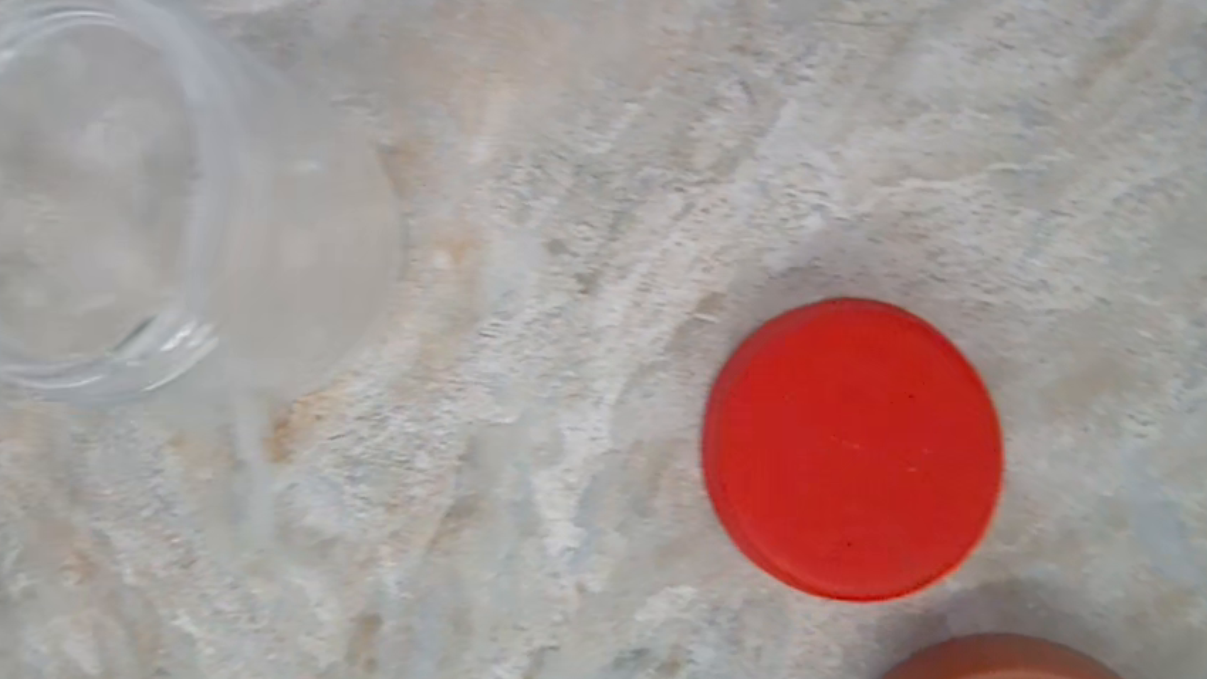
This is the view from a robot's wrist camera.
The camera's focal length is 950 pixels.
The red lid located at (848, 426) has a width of 67 millimetres.
